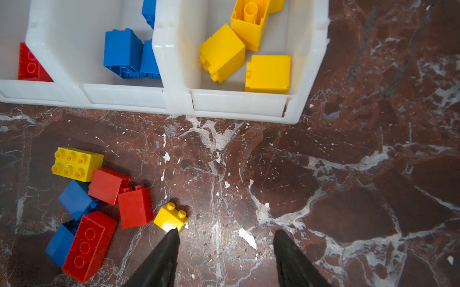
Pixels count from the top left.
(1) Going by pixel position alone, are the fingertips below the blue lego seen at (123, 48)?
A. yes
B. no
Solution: A
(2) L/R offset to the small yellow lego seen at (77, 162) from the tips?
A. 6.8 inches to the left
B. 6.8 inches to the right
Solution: A
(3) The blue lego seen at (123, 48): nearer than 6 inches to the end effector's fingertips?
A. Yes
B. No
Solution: B
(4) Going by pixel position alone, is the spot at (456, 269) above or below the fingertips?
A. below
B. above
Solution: A
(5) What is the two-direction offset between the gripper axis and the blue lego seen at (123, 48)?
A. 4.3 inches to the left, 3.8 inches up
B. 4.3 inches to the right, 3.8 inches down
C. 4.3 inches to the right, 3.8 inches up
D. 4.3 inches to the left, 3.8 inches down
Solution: A
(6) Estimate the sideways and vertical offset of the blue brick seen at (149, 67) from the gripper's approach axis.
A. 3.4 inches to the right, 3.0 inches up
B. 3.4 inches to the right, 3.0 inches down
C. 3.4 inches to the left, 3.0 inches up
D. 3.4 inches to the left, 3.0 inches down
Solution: C
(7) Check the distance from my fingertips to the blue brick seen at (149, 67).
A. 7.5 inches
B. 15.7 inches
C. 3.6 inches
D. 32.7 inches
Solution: A
